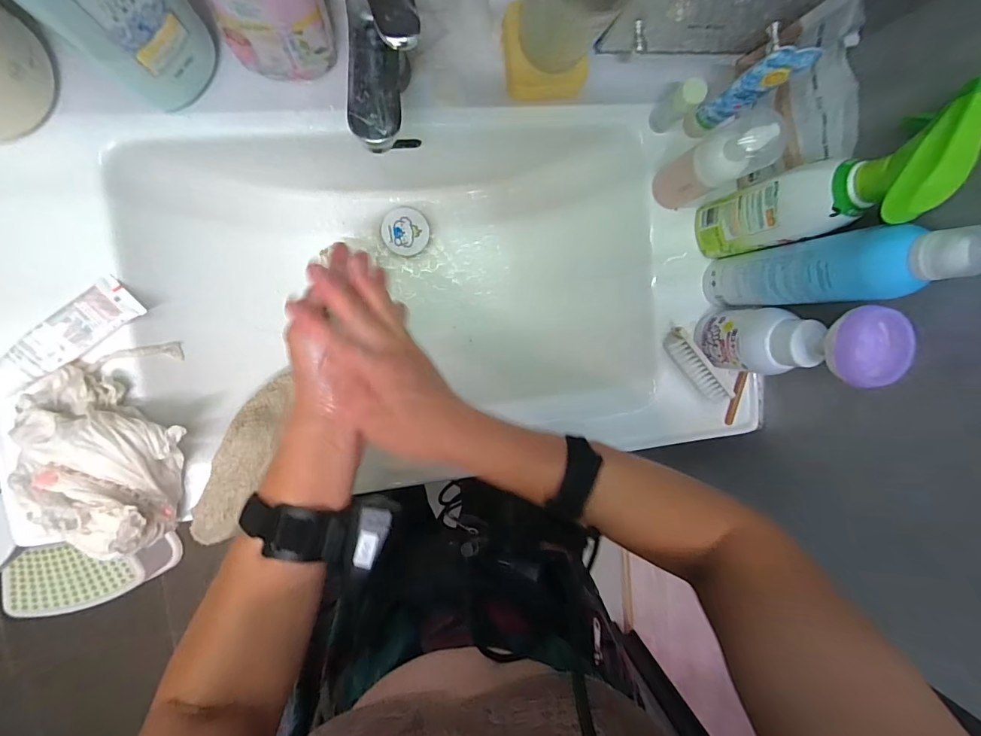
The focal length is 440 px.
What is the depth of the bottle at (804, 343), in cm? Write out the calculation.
Edge pixels: (696, 346), (916, 346)
True size ≈ 21.5 cm
Size in pixels = 916 − 696 = 220 px
Depth = focal length × true size ÷ size in pixels = 440 × 21.5 ÷ 220 = 43.0 cm
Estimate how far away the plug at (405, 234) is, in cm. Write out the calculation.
Edge pixels: (379, 231), (431, 231)
True size ≈ 7.0 cm
Size in pixels = 431 − 379 = 52 px
Depth = focal length × true size ÷ size in pixels = 440 × 7.0 ÷ 52 = 59.2 cm
